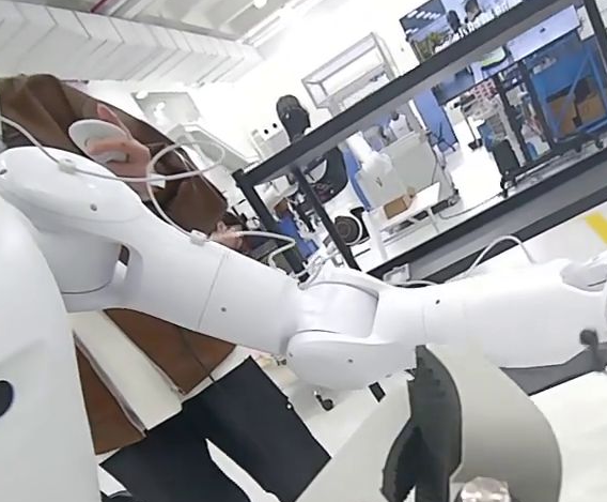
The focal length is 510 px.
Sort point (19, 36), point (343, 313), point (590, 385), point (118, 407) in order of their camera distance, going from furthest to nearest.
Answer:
point (19, 36), point (118, 407), point (590, 385), point (343, 313)

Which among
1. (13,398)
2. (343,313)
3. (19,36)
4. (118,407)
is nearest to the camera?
(13,398)

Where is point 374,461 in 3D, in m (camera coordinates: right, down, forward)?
(0.012, 0.039, 0.091)

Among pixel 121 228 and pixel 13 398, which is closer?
pixel 13 398

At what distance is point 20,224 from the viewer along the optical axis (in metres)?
0.417

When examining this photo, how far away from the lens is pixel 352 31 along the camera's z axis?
217.10 inches

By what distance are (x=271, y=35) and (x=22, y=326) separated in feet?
19.182

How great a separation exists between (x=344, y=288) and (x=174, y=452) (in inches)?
23.05

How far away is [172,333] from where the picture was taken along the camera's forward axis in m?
0.908

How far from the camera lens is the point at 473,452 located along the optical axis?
7.5cm

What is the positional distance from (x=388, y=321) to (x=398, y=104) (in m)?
0.562

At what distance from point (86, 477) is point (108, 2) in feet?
16.659

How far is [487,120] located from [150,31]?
2937 millimetres

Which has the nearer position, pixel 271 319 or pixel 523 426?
pixel 523 426

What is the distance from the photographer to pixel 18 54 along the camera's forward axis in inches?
174.43

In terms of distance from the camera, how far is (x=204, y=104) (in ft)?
18.906

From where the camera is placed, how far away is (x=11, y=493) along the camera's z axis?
34.3cm

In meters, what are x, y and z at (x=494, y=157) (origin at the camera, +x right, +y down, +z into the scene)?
(1.427, -0.703, 3.993)

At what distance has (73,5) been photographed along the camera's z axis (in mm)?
4802

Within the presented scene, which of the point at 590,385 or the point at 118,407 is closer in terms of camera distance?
the point at 590,385

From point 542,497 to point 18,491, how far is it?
368 mm

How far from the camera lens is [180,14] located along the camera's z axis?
5.420m

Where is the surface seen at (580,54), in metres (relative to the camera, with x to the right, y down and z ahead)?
(1.875, -1.374, 3.524)
